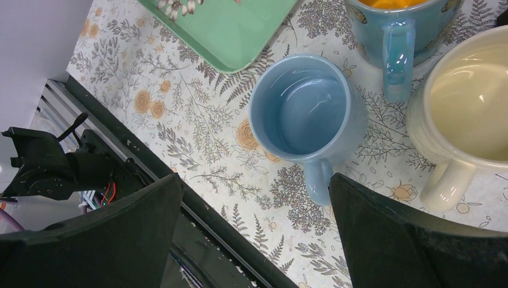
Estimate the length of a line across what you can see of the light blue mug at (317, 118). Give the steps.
Physical size ≈ 8.3 cm
Endpoints: (277, 156), (352, 86)
Apparent size = sqrt((352 - 277)^2 + (156 - 86)^2) = 103 px
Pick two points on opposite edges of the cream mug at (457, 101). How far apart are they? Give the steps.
Physical size ≈ 10.5 cm
Endpoints: (457, 45), (457, 202)
Apparent size = 202 - 45 = 157 px
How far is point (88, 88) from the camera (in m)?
0.507
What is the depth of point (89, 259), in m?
0.069
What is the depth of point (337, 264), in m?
0.275
